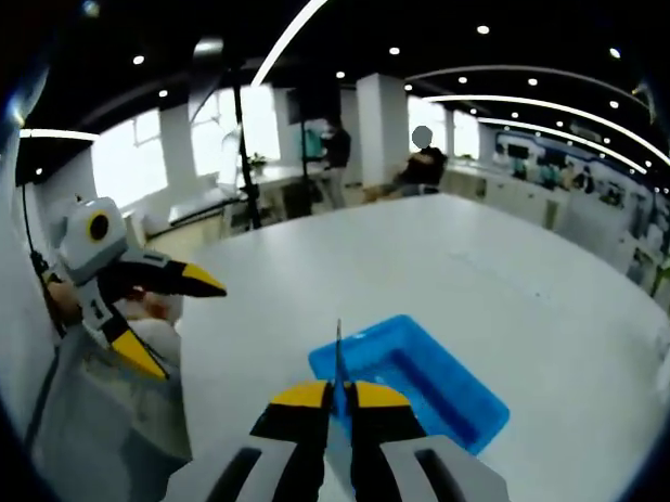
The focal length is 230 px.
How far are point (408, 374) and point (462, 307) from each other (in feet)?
0.54

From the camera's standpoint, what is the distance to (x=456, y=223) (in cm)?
67.1

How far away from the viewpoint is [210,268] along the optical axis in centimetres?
49.6

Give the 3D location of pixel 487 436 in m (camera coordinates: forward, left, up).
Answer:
(0.106, -0.122, -0.144)

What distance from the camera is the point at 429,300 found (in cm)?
34.6

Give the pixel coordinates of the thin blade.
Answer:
(340, 367)

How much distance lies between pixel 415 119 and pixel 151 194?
5.04 metres

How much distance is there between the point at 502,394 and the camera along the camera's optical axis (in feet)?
0.57

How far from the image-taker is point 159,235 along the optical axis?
10.304 feet

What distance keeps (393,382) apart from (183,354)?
0.954 feet

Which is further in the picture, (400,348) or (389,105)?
(389,105)

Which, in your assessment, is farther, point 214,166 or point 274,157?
point 274,157

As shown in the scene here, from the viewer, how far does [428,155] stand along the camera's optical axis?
2.03m

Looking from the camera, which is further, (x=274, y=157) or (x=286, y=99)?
(x=274, y=157)

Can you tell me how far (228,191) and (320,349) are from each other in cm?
72.4

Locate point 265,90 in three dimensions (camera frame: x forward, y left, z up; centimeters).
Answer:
(305.9, 117.5, 273.5)

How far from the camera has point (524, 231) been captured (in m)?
0.61

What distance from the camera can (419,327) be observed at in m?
0.22
